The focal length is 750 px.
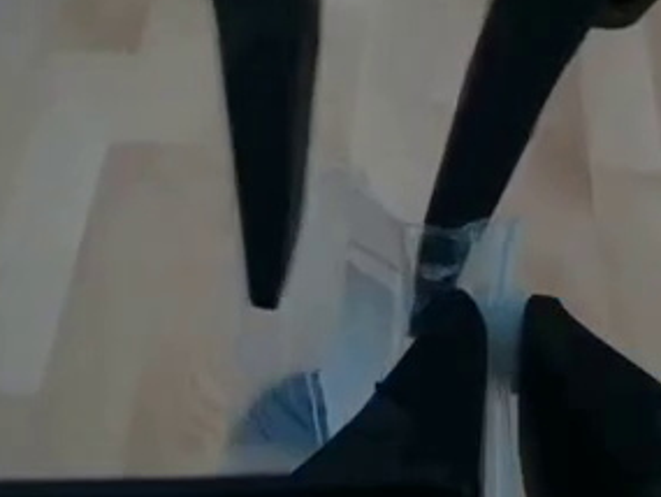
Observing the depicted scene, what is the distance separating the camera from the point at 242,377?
35.3 centimetres

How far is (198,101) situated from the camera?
1.398 feet

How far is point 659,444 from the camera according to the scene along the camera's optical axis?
0.203 ft

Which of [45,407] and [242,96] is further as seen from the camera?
[45,407]

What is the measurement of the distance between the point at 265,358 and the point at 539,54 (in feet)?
0.892

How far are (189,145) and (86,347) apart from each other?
0.385ft

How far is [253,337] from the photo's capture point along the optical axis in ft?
1.186

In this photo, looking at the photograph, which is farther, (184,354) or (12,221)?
(12,221)

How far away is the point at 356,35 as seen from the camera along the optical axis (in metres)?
0.444

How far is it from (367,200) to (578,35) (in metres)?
0.289

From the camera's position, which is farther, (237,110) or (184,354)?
(184,354)

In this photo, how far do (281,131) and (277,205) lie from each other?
1.1 cm

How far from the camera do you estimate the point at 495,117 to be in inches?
4.11

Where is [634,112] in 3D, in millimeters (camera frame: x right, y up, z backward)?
(174, 78, -410)

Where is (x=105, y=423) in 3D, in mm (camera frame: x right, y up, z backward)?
(-96, -75, -347)

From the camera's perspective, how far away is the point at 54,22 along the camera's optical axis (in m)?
0.457

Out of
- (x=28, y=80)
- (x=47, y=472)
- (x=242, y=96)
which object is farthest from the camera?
(x=28, y=80)

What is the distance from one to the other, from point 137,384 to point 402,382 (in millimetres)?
296

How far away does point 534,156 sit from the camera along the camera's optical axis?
399 mm

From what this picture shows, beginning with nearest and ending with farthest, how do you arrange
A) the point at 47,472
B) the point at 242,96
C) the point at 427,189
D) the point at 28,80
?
the point at 242,96 → the point at 47,472 → the point at 427,189 → the point at 28,80

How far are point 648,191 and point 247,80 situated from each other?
33.3 cm

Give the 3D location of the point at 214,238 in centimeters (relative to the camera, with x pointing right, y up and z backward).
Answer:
(-5.6, 0.6, -38.6)

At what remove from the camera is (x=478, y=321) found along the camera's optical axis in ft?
0.311
